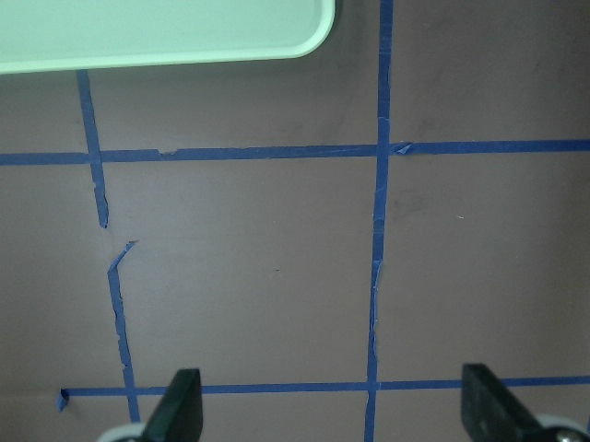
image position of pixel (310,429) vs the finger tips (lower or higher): Lower.
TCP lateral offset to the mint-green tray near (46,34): 209 millimeters left.
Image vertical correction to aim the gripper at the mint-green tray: Up.
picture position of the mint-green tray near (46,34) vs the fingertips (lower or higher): Higher.
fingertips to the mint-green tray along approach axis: 190 millimeters.
